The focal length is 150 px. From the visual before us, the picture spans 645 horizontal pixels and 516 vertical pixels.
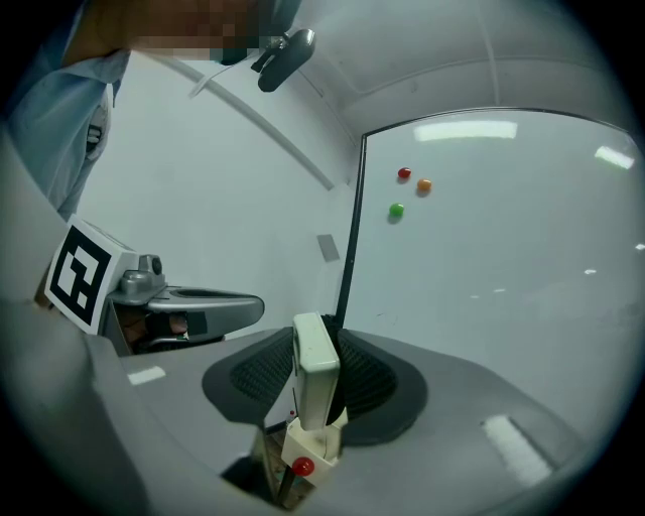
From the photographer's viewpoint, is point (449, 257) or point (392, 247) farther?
point (392, 247)

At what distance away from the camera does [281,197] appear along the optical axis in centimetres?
95.6

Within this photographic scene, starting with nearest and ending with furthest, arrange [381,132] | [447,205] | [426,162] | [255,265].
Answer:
[447,205] → [426,162] → [381,132] → [255,265]

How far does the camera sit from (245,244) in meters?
0.771

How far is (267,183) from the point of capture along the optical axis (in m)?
0.883

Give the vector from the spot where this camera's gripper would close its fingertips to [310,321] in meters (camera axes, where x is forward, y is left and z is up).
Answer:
(0.010, 0.002, 0.001)

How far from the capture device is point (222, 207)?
68.2cm

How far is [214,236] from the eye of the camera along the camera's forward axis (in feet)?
2.140

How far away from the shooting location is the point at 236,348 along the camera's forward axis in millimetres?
68

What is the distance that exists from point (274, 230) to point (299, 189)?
393 mm

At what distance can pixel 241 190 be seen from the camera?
75.7cm

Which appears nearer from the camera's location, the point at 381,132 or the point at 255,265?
the point at 381,132

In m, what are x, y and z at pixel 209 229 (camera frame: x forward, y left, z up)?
(0.633, 0.546, 0.132)

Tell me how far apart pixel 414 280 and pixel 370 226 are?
0.469 feet

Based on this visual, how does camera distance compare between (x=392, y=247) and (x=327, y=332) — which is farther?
(x=392, y=247)

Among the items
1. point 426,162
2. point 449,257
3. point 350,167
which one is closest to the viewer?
point 449,257

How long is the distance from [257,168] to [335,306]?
1.050m

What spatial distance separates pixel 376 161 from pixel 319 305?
0.992 meters

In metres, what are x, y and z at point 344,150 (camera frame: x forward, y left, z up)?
(1.458, -0.238, 1.153)

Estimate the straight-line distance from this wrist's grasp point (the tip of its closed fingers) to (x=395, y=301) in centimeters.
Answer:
18.5

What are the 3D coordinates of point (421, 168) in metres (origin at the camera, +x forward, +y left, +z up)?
(0.277, -0.221, 0.196)

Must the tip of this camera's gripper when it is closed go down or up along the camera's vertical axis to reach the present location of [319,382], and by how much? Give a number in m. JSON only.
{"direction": "down", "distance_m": 0.032}

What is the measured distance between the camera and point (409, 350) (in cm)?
6.5

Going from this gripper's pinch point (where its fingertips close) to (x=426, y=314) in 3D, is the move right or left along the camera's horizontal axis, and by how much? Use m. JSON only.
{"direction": "right", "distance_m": 0.169}

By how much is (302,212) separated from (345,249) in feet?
1.419

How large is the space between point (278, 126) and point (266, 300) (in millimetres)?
1175

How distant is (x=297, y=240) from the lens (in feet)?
3.408
